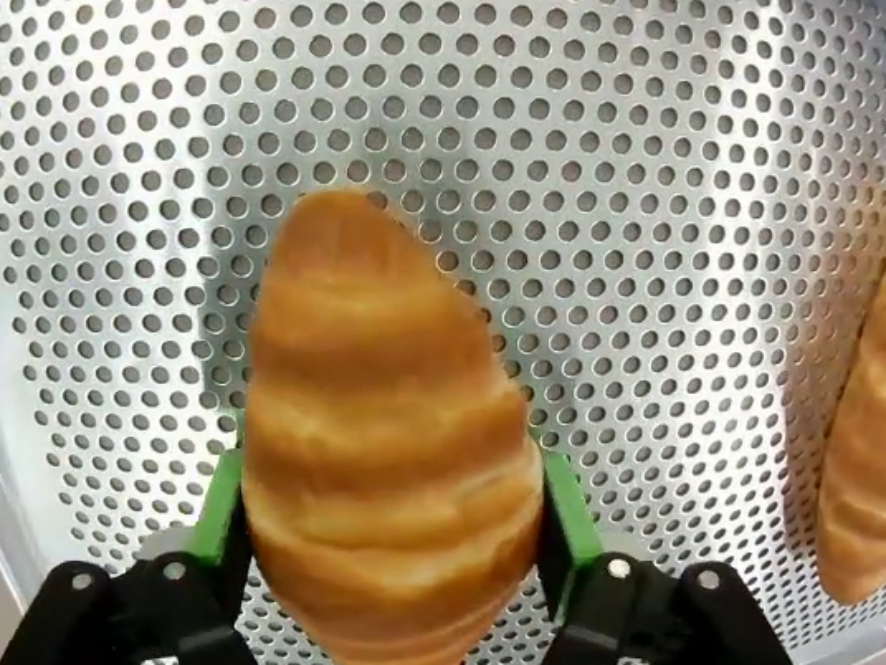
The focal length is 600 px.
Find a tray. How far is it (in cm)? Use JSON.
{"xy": [604, 96], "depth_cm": 12.6}
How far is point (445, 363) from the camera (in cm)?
11.2
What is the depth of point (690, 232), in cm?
13.7
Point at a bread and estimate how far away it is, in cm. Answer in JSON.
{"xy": [387, 430], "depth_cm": 10.8}
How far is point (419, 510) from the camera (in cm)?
10.8
